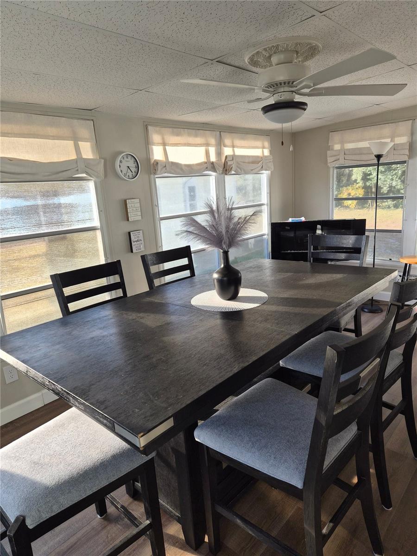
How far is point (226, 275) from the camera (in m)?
1.843
